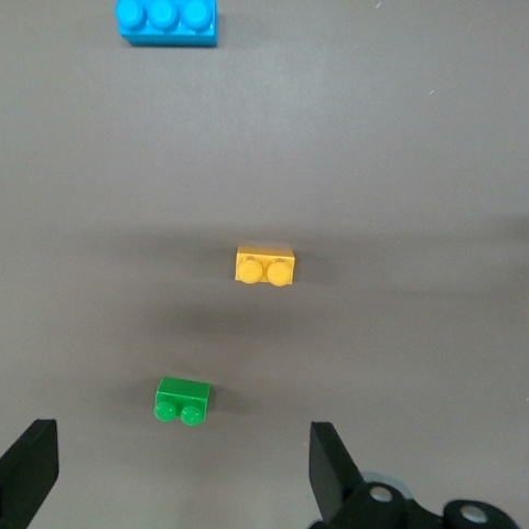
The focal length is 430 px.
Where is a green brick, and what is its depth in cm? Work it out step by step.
Location: (183, 400)
Edges: (156, 397), (207, 406)
Size in pixels = √((207 - 156)² + (406 - 397)²) = 52 px
True size ≈ 6.2 cm
Depth = focal length · true size / size in pixels = 430 · 6.2 / 52 = 51.3 cm
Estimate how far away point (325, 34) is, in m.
0.43
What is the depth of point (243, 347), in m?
0.53
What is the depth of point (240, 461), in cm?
57.5
